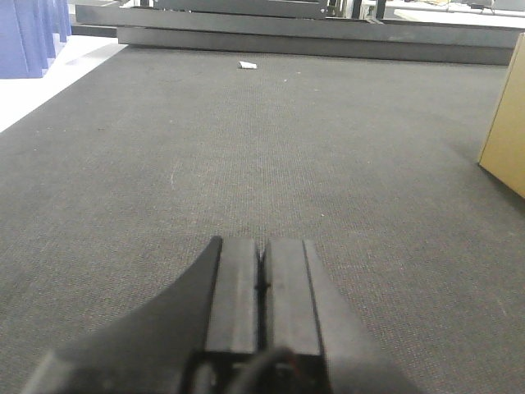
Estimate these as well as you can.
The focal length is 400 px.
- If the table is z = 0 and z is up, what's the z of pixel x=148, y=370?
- ~14.1 cm
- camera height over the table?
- ~19.5 cm
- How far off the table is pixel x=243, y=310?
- ~13.2 cm
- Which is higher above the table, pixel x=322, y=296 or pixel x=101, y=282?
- pixel x=322, y=296
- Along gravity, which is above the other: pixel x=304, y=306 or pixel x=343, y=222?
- pixel x=304, y=306
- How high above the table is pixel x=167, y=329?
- ~13.7 cm
